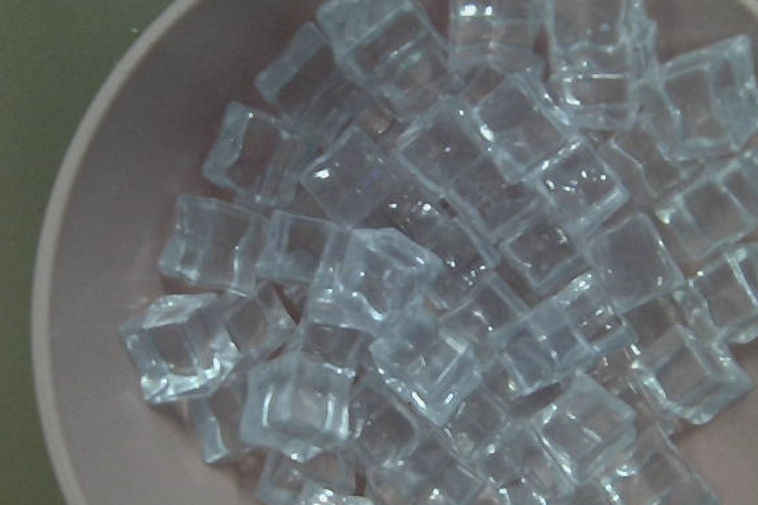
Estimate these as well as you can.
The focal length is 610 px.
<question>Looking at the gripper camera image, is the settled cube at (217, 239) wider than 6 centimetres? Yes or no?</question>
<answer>No</answer>
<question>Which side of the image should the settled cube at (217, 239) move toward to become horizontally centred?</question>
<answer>Right</answer>
